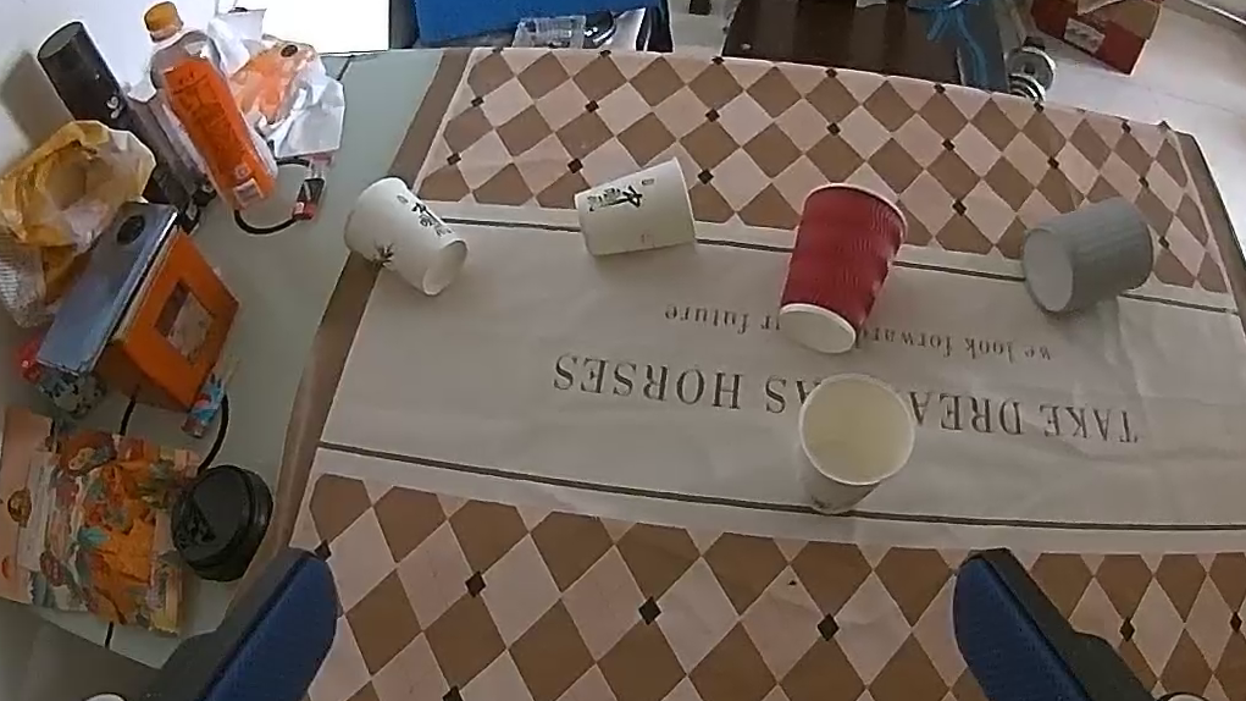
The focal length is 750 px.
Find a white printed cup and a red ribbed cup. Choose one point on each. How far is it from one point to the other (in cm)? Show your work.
White printed cup: at (637, 225), depth ≈ 59.4 cm
Red ribbed cup: at (839, 264), depth ≈ 54.3 cm
Gap in the image plane ≈ 15.4 cm
Depth gap = 59.4 - 54.3 = 5.1 cm
Straight-line distance = sqrt(gap in the image plane^2 + depth gap^2) = sqrt(15.4^2 + 5.1^2) = 16.2 cm
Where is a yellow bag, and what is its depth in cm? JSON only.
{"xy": [57, 188], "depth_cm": 48.9}
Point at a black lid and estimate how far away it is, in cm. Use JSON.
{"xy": [222, 520], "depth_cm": 47.6}
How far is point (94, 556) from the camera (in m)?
0.451
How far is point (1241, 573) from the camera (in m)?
0.456
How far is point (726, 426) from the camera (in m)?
0.552
